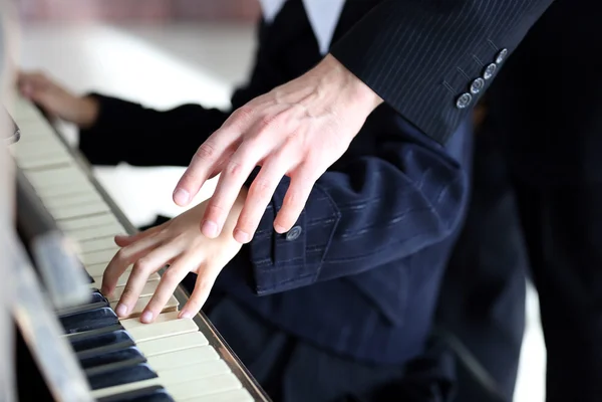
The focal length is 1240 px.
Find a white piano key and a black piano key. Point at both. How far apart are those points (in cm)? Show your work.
White piano key: pixel (159, 327), depth ≈ 145.0 cm
Black piano key: pixel (118, 374), depth ≈ 133.6 cm
Gap across the image ≈ 5.0 cm
Depth gap = 145.0 - 133.6 = 11.4 cm
Total distance = sqrt(gap across the image^2 + depth gap^2) = sqrt(5.0^2 + 11.4^2) = 12.4 cm
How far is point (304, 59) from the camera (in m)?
2.013
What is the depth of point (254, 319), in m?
1.838
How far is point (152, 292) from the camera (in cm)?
151.5
